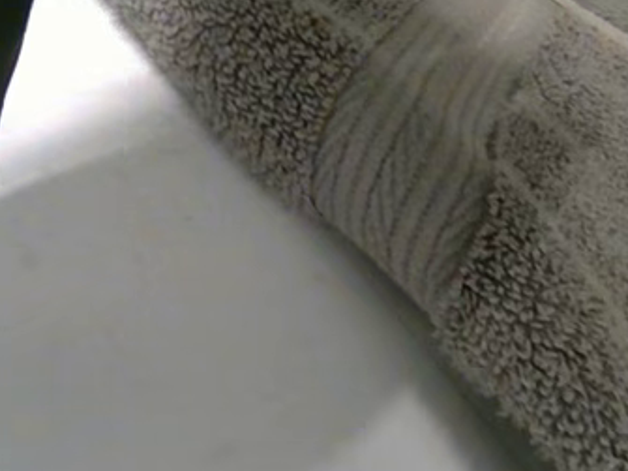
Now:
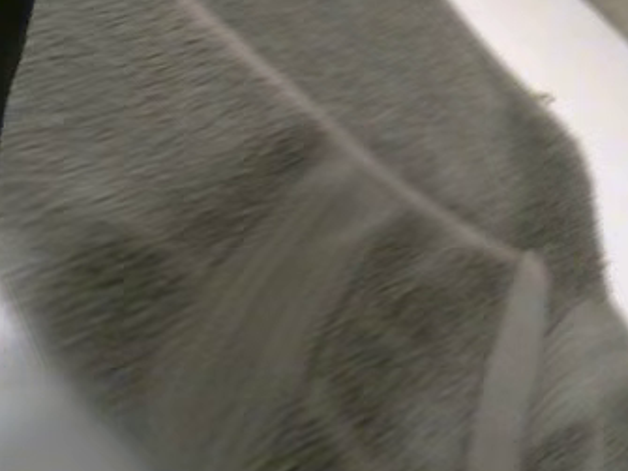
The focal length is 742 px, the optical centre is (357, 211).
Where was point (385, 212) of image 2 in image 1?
[541, 14]
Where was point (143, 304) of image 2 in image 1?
[318, 64]
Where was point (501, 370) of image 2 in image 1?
out of view
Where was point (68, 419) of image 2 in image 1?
[241, 189]
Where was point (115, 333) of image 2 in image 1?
[290, 93]
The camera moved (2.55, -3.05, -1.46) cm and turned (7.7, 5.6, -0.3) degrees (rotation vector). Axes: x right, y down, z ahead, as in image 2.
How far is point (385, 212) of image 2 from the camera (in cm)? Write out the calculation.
Same point in image 1: (541, 14)
Lens distortion: small
Corrected for the turn = (541, 14) rotated by (-7.7, -5.6, 0.3) degrees = (463, 121)
Parallax in y = 121 - 212 = -91 px
Pixels from centre = 121 - 211 = -90 px
Depth = (focal length × move down - pixels from centre × move ahead) / parallax = (742 × (-3.05) - (-90) × (-1.46)) / (-91) = (-2263.1 - 131.4) / (-91) = -2394.5 / (-91) = 26.3 cm
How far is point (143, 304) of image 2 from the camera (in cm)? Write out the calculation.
Same point in image 1: (318, 64)
Lens distortion: small
Corrected for the turn = (318, 64) rotated by (-7.7, -5.6, 0.3) degrees = (246, 164)
Parallax in y = 164 - 304 = -140 px
Pixels from centre = 164 - 211 = -47 px
Depth = (focal length × move down - pixels from centre × move ahead) / parallax = (742 × (-3.05) - (-47) × (-1.46)) / (-140) = (-2263.1 - 68.62) / (-140) = -2331.72 / (-140) = 16.7 cm
